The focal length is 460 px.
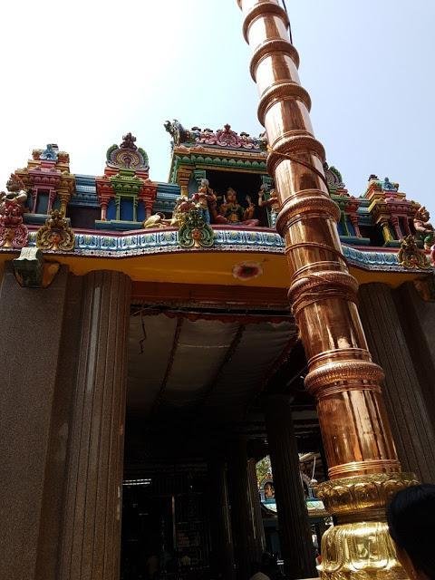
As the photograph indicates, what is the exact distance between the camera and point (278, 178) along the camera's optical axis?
3.24 metres

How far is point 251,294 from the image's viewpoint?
7520 mm

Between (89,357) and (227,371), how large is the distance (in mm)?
5112

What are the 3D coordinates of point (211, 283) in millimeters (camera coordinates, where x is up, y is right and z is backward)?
(107, -93, -7281)

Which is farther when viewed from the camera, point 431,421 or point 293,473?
point 293,473

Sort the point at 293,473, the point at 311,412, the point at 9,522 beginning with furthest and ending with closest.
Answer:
1. the point at 311,412
2. the point at 293,473
3. the point at 9,522

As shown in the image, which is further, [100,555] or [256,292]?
[256,292]

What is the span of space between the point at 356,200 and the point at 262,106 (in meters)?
6.07

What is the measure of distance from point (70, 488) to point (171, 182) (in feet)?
18.9

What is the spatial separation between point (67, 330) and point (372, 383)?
4721 millimetres

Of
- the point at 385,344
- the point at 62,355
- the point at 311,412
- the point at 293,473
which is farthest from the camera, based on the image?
the point at 311,412

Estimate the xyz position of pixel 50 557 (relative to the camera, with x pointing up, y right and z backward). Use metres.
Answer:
(-2.80, -1.75, -4.82)

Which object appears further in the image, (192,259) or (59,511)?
(192,259)

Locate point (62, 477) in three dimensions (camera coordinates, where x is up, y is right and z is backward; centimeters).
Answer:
(-211, -175, -521)

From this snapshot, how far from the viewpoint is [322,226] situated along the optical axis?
114 inches

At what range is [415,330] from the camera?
7.37 metres

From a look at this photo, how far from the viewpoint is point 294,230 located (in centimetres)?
294

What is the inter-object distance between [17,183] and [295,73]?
5.15 m

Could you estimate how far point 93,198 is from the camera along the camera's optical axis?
812 centimetres

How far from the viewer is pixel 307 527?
1033 cm

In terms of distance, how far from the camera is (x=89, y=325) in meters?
6.20

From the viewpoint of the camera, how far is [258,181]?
8992mm

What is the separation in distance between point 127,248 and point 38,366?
1997mm
